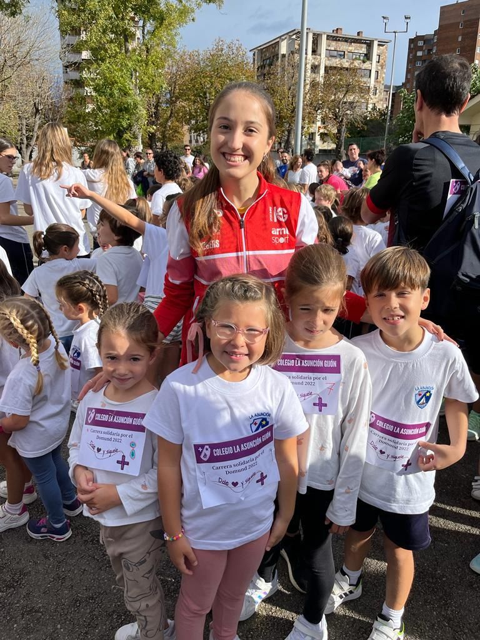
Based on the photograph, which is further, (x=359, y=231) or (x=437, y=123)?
(x=359, y=231)

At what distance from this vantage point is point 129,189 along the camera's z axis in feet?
15.7

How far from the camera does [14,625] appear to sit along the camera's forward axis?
1.95 metres

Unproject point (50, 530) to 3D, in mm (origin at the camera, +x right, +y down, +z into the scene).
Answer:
(-1021, 1136, 2428)

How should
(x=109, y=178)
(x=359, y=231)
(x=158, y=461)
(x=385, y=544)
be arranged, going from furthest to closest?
(x=109, y=178) → (x=359, y=231) → (x=385, y=544) → (x=158, y=461)

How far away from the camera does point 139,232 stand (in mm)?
3252

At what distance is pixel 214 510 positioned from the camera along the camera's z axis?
1520mm

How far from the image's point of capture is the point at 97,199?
2.77 meters

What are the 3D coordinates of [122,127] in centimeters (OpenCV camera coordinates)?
(-441, -720, 1684)

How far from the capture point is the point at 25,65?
17.9 meters

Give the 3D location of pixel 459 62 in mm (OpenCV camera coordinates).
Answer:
(976, -1146, 1998)

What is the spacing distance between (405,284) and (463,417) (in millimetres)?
585

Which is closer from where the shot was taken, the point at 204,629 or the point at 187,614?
the point at 187,614

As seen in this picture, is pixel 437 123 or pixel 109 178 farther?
pixel 109 178

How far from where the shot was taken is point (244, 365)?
1485 mm

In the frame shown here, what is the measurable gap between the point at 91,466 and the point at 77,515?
1232 mm

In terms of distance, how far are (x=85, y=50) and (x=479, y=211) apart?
60.3 feet

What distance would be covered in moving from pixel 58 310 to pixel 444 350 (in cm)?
275

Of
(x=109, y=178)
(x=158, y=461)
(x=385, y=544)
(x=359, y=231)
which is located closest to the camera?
(x=158, y=461)

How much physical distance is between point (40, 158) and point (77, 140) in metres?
23.2

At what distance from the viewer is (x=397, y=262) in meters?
1.72

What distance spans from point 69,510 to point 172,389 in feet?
5.38

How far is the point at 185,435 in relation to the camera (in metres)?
1.48
